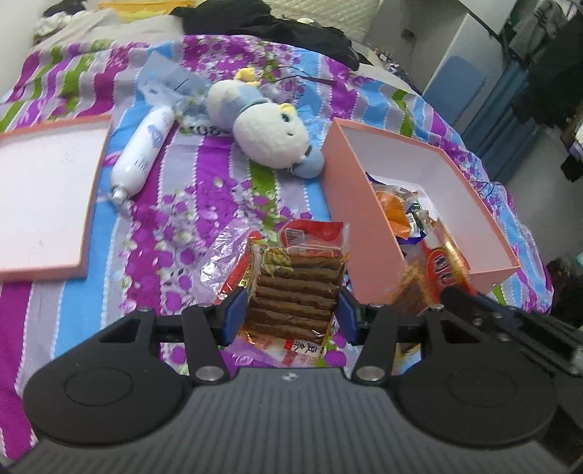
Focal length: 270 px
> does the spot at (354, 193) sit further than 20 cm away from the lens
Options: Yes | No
Yes
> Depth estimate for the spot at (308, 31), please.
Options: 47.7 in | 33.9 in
33.9 in
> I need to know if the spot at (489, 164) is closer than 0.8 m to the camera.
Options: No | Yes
No
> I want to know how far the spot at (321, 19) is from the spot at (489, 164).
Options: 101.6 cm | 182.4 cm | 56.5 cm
182.4 cm
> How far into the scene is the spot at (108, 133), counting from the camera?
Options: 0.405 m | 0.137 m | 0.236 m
0.405 m
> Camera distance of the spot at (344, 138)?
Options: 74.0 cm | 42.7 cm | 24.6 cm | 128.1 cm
42.7 cm
